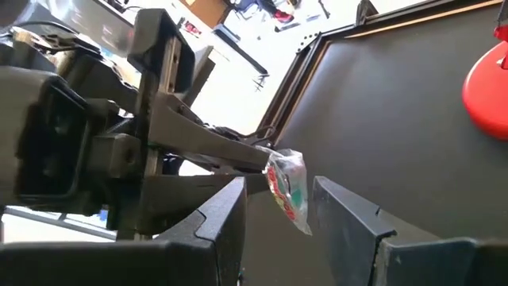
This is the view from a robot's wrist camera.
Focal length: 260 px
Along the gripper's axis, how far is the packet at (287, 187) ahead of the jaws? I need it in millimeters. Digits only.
15

